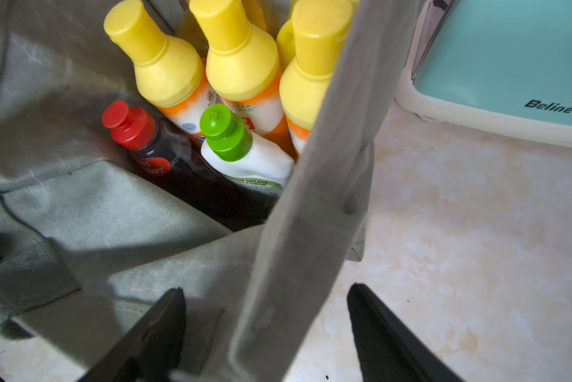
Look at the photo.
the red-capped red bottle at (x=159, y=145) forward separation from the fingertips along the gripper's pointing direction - 4.5 inches
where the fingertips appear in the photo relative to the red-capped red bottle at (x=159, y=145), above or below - below
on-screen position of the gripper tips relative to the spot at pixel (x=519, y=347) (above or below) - above
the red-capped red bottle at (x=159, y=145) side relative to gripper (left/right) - left
